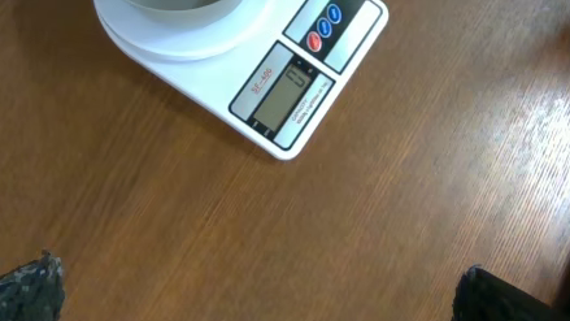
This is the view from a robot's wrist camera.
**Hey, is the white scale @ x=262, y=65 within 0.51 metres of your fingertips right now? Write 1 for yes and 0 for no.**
1

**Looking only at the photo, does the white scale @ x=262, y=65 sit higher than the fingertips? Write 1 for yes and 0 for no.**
1

